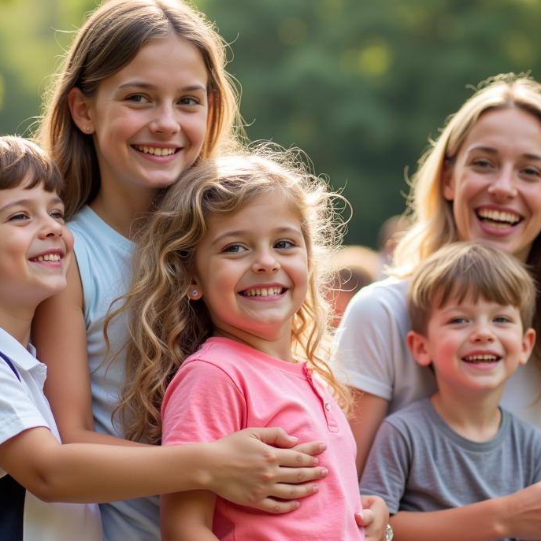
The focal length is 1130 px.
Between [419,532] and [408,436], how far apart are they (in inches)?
10.7

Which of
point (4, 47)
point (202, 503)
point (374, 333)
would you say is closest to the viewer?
point (202, 503)

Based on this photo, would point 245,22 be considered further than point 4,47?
No

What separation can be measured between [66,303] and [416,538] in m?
1.14

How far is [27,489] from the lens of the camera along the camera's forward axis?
103 inches

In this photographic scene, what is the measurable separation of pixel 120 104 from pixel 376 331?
3.37ft

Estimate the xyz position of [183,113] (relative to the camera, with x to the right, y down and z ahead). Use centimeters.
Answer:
(-24, -43, 306)

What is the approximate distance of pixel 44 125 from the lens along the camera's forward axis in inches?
126

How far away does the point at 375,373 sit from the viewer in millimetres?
3365

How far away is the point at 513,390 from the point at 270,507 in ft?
3.99

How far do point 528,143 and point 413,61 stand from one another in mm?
30220

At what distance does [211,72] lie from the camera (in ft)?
10.5

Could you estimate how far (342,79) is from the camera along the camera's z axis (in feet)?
109

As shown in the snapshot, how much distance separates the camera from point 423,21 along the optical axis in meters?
34.4

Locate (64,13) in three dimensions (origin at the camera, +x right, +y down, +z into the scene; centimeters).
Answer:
(-822, -1023, 4490)

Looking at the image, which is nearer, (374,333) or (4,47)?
(374,333)

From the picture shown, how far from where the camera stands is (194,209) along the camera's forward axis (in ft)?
9.34

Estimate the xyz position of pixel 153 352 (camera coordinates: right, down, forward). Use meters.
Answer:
(-0.29, 0.20, 2.79)

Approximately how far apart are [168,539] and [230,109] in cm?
129

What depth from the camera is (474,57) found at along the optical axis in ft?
102

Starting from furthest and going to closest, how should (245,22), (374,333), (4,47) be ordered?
(4,47) > (245,22) > (374,333)

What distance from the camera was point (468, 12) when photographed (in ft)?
107

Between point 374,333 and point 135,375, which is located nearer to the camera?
point 135,375
